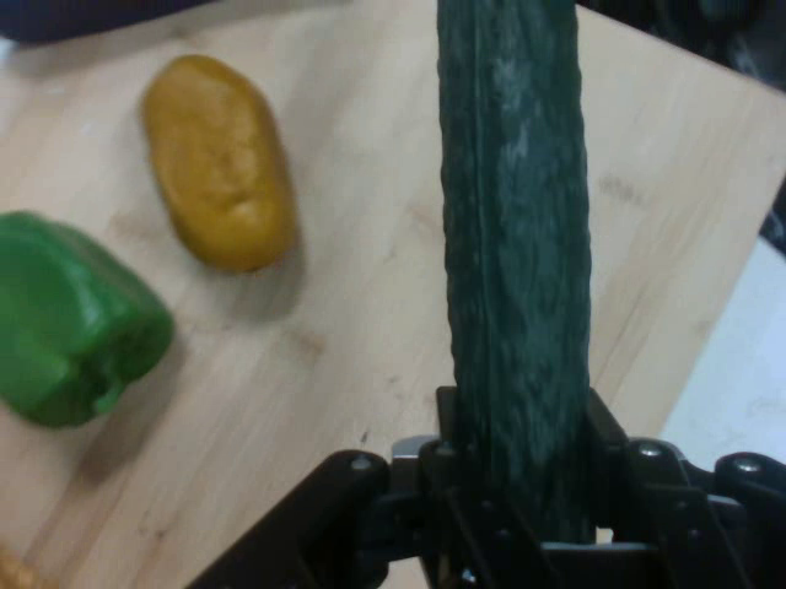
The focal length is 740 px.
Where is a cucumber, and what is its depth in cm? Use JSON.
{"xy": [512, 246], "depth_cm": 14.4}
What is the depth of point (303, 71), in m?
0.355
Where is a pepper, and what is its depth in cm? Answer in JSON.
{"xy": [75, 318], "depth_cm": 28.1}
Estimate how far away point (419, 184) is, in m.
0.341
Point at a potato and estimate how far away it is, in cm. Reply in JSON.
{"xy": [219, 162], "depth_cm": 29.1}
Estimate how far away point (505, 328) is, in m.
0.145
